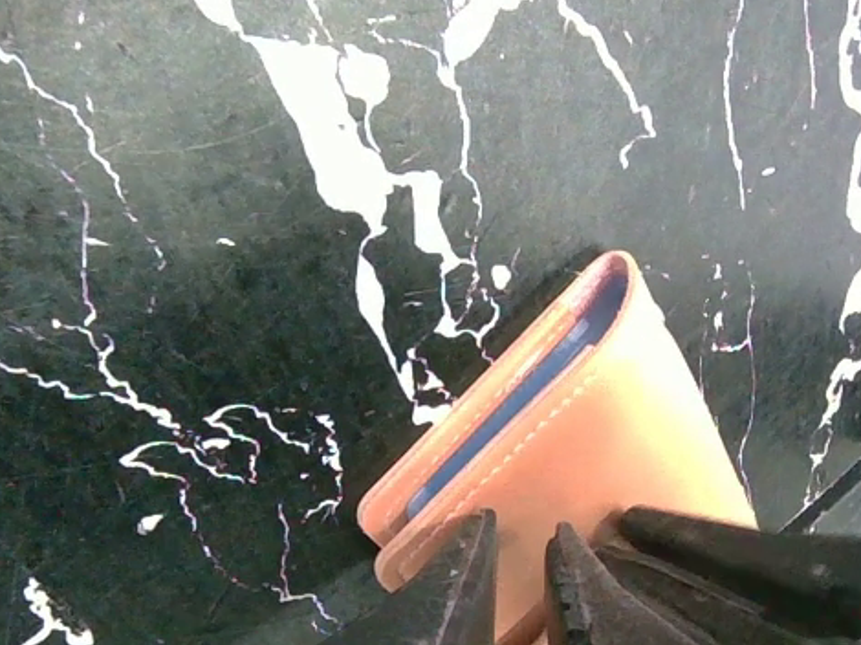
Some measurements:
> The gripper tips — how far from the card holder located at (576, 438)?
about 2.1 cm
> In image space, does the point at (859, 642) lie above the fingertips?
no
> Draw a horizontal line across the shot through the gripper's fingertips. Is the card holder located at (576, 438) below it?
no
